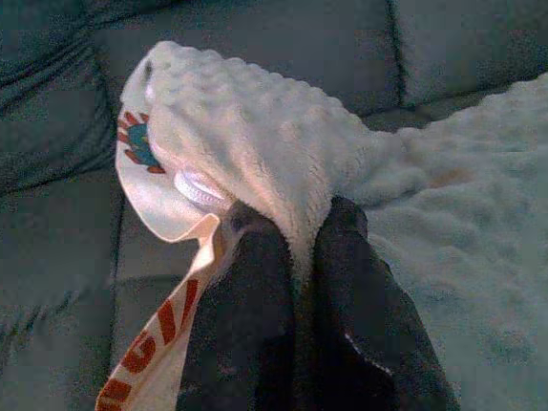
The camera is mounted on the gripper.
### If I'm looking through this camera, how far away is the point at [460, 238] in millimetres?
The point at [460, 238] sits about 108 mm away.

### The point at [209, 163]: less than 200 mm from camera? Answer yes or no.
yes

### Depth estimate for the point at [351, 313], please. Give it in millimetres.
About 62 mm from the camera.

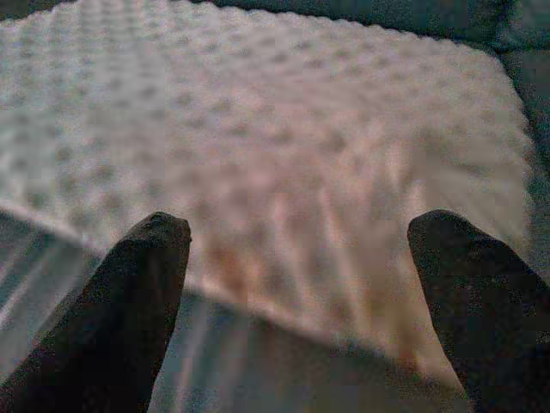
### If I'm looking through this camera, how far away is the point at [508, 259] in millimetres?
The point at [508, 259] sits about 68 mm away.

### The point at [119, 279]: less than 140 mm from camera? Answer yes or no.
yes

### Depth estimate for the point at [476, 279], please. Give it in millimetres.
About 70 mm from the camera.

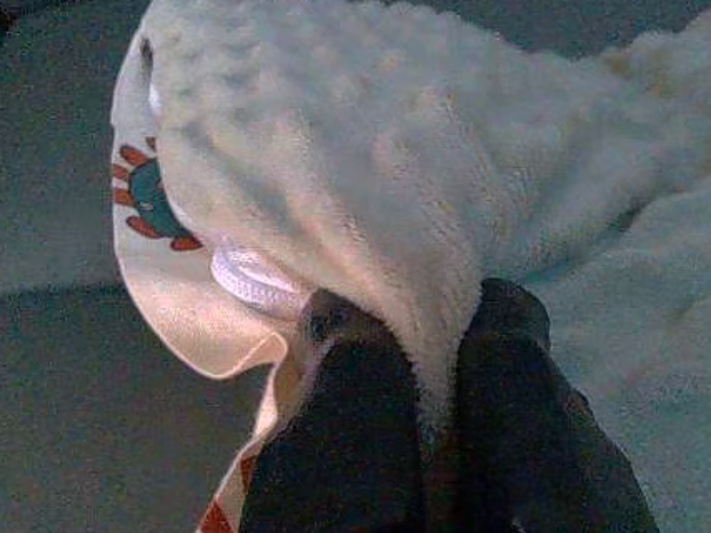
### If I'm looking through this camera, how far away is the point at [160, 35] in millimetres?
The point at [160, 35] sits about 176 mm away.

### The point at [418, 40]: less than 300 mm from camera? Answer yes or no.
yes

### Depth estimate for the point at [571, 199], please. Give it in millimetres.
About 117 mm from the camera.

